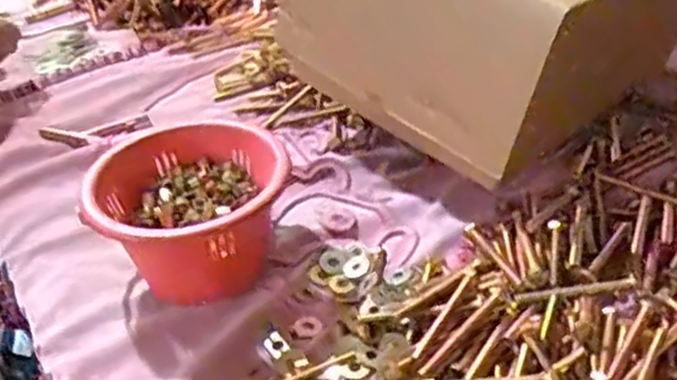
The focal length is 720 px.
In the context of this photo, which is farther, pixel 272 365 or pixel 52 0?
pixel 52 0

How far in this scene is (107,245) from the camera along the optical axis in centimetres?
70.1

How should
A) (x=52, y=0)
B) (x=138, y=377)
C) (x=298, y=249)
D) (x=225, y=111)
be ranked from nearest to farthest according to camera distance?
1. (x=138, y=377)
2. (x=298, y=249)
3. (x=225, y=111)
4. (x=52, y=0)

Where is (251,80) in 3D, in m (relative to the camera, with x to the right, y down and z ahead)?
(-0.112, -0.141, 0.917)

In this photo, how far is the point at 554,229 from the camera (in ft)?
2.051

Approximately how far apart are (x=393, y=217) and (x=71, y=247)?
321mm

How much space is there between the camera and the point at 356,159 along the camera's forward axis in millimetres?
780

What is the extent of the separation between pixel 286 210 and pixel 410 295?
18.6 cm

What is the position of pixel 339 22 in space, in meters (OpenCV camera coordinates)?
(0.002, -0.190, 0.810)

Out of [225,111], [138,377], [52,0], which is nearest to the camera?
[138,377]

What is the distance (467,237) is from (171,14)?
0.606 m

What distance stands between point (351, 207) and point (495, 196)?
0.144m

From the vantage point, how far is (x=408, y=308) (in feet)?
1.952

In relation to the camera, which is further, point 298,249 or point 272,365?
point 298,249

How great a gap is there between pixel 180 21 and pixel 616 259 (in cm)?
70.5

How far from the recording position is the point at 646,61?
0.876 meters

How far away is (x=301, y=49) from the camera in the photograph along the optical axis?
0.843 meters

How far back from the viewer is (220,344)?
1.948 feet

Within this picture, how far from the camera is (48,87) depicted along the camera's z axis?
3.116 ft

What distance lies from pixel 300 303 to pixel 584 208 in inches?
11.19

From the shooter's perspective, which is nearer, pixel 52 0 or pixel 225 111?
pixel 225 111

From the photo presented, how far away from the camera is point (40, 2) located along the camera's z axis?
118.7cm

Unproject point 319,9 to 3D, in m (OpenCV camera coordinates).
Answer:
(-0.022, -0.203, 0.806)
